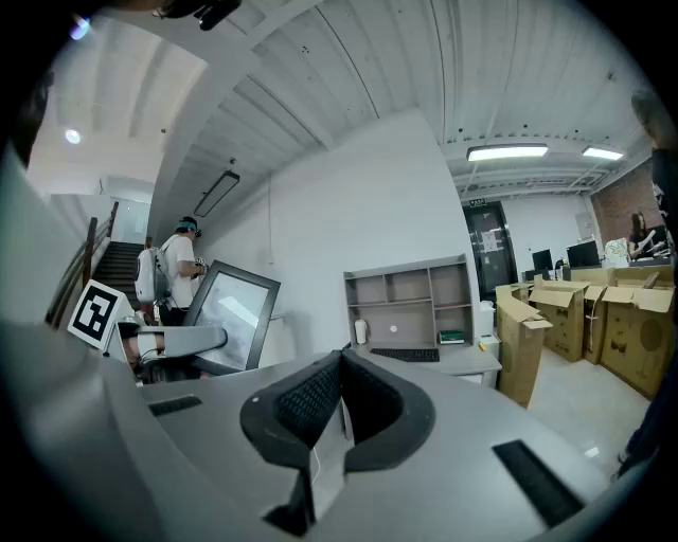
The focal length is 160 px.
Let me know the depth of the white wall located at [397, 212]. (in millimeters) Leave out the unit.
1216

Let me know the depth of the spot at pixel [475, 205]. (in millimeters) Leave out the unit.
2623

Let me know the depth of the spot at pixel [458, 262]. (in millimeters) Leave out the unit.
880

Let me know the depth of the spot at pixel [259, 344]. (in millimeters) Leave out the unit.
192

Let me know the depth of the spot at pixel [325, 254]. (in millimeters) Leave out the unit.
1512

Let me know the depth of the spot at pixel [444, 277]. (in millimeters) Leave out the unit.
1027

